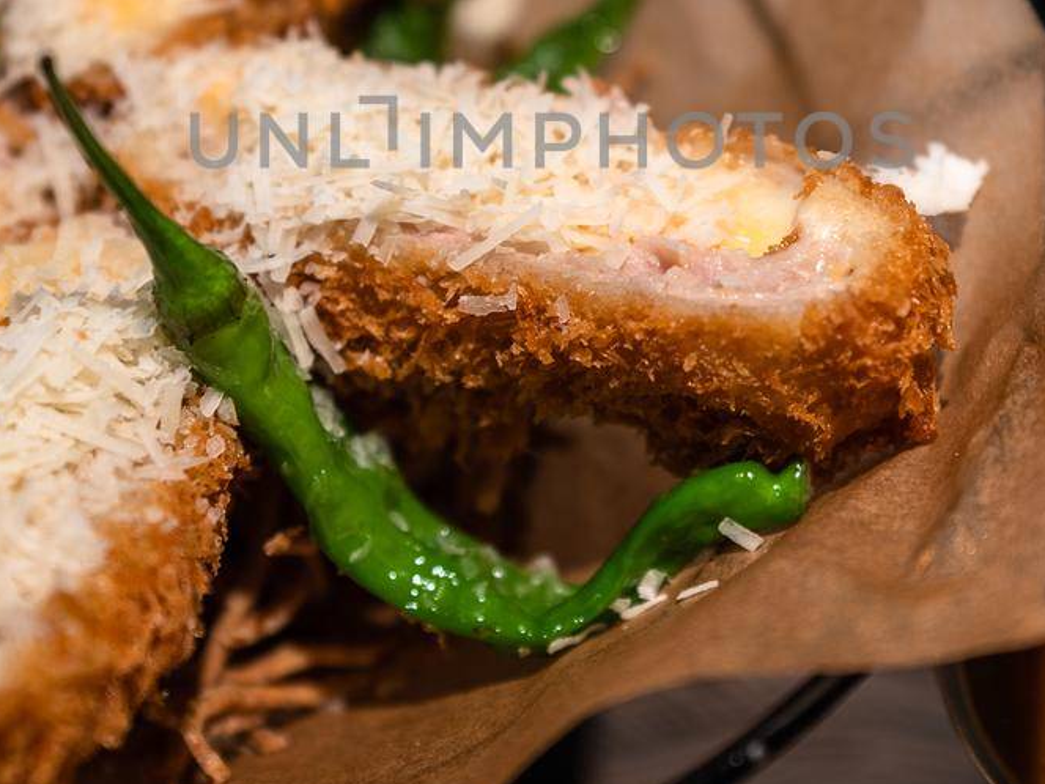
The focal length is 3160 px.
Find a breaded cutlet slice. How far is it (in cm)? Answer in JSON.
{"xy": [550, 251], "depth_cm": 31.5}
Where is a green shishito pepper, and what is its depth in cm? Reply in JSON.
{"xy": [373, 482], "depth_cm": 31.9}
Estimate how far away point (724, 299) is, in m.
0.31
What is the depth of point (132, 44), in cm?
34.1
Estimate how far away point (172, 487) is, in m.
0.31
